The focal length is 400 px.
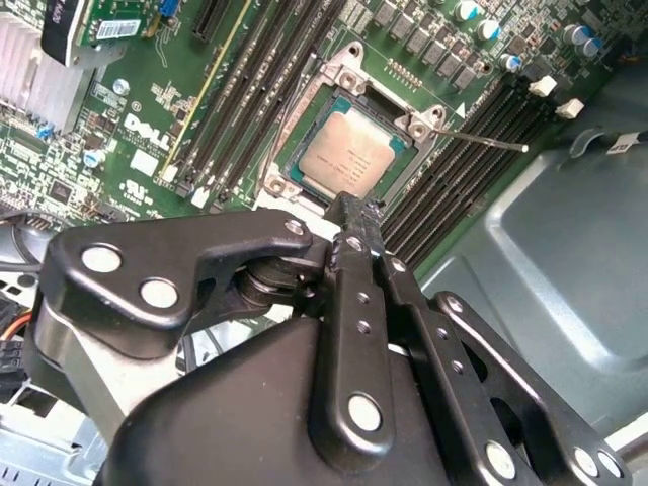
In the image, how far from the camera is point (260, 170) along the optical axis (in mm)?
232

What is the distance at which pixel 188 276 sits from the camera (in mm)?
75

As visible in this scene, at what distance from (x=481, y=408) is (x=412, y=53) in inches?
7.12

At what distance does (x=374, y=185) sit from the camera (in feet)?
0.75

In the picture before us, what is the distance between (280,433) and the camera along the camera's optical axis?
0.195 ft

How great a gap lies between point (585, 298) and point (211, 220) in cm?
15.4

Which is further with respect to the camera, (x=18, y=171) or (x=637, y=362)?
(x=18, y=171)

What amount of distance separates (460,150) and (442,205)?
0.110 feet

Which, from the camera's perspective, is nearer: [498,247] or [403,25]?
[403,25]

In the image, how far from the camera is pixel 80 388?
0.221ft

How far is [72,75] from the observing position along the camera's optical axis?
19.8cm

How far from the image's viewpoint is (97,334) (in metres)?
0.07

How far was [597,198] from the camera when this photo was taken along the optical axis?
0.605 ft

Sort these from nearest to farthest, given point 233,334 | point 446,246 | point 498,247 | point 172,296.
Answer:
point 172,296, point 498,247, point 446,246, point 233,334

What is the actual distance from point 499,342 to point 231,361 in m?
0.08

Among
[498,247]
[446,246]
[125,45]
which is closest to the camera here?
[125,45]

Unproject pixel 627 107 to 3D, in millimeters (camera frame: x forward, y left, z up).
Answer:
(191, -147, 64)

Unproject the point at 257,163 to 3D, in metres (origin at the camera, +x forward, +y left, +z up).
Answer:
(0.231, 0.037, 0.045)

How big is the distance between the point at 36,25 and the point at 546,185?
0.28 m

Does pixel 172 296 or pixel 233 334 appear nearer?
pixel 172 296

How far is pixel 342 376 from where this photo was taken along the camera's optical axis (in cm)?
6.6

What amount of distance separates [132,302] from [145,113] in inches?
7.32

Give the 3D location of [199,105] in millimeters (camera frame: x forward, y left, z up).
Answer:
(196, 60, 66)
